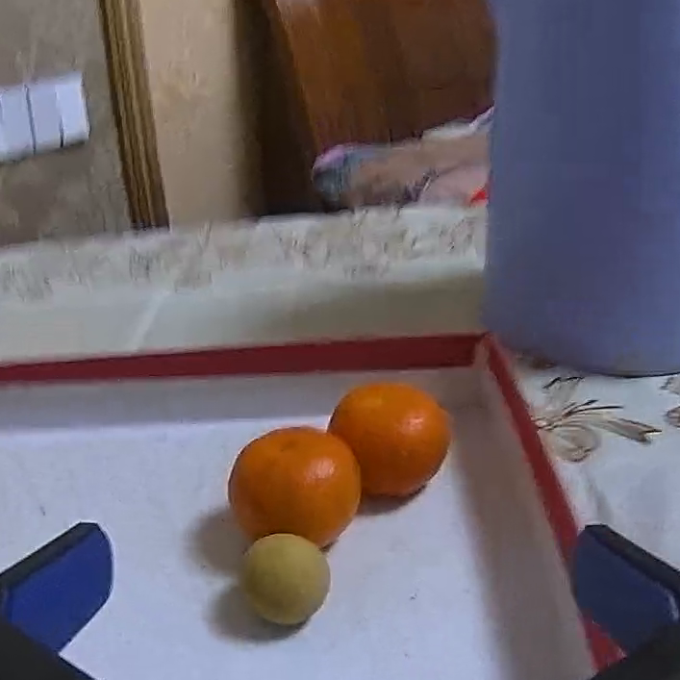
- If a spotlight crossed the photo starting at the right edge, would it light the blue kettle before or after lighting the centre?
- before
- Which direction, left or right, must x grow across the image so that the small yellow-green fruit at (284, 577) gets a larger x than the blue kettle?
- left
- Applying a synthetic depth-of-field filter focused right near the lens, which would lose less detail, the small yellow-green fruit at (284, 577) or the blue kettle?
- the small yellow-green fruit
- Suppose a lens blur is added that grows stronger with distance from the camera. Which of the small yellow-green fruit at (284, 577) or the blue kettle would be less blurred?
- the small yellow-green fruit
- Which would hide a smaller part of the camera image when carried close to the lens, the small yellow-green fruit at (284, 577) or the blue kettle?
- the small yellow-green fruit
